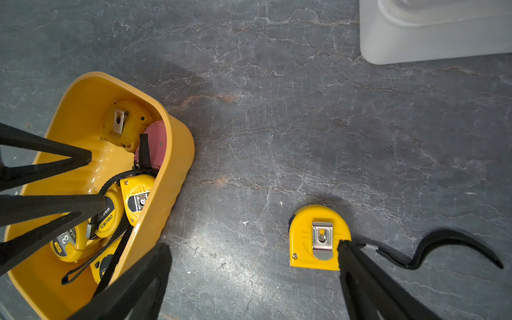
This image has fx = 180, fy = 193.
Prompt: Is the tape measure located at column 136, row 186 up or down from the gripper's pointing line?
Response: It's down in the gripper's frame.

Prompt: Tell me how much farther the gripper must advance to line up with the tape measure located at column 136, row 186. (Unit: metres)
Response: Roughly 0.115 m.

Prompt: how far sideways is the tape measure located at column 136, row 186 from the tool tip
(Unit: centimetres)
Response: About 14.3 cm left, I think.

